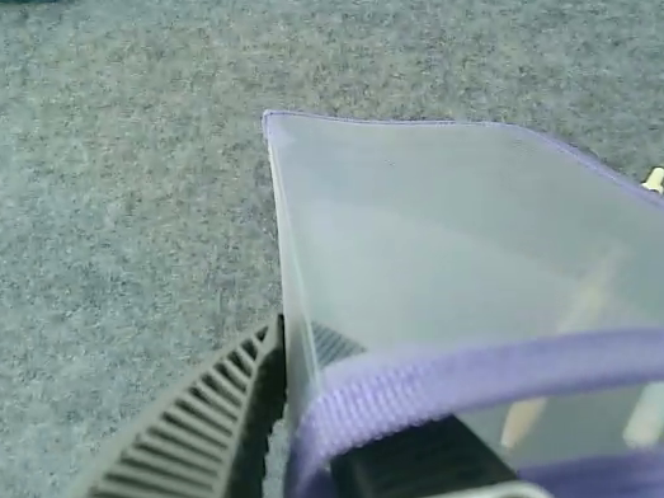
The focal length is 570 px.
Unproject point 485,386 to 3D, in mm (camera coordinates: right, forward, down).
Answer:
(25, 95, 23)

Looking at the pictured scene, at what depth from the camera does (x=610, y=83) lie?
0.952ft

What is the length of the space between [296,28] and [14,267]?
19.9 cm

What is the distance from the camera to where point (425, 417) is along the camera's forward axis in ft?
0.300

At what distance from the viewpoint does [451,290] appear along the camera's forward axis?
23.5cm

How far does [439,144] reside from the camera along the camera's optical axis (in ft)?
0.917

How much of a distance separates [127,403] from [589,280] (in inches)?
8.16

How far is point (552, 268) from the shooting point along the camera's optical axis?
0.246 metres

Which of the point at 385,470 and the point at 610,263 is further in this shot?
the point at 610,263

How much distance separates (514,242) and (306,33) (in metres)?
0.170

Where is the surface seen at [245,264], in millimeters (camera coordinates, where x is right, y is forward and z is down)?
(-42, 276, 8)

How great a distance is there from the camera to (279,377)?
0.387 ft

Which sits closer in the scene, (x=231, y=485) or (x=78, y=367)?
(x=231, y=485)

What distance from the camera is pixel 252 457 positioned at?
0.095 meters

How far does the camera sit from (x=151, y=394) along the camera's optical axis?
25.7 cm

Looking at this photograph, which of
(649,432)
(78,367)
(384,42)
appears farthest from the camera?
(384,42)

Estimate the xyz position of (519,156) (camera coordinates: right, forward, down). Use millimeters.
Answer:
(90, 276, -44)

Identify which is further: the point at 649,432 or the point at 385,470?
the point at 649,432

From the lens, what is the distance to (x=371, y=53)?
0.315 metres

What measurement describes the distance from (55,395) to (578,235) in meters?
0.245

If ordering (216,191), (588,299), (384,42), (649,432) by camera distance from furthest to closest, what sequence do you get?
1. (384,42)
2. (216,191)
3. (588,299)
4. (649,432)

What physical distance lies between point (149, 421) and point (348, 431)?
3.2cm

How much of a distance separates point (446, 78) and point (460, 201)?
0.082 metres
